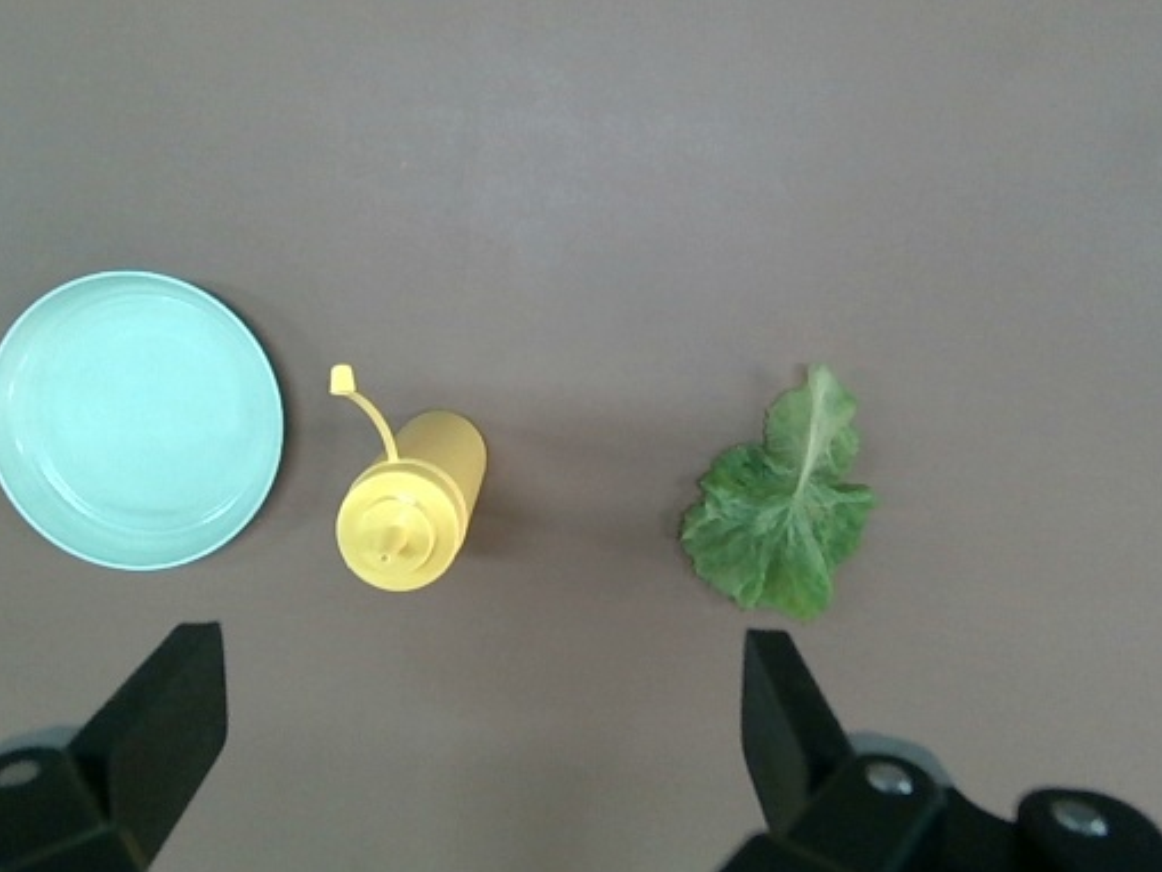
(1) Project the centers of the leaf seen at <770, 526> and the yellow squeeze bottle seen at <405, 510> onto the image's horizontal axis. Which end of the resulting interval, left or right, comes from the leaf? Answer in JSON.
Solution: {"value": "right"}
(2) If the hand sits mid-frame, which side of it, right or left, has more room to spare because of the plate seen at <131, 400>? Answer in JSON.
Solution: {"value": "right"}
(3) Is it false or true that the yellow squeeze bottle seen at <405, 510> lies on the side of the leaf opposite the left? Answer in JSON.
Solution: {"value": "false"}
